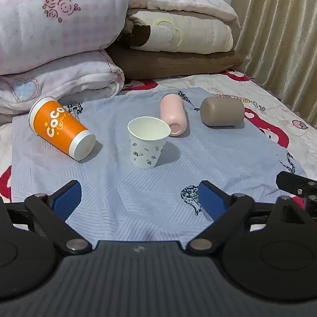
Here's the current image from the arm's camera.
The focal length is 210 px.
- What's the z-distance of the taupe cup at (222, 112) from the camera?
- It's 19.6 inches away.
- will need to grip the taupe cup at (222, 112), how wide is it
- 3.2 inches, roughly.
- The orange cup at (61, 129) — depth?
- I'd say 14.7 inches.
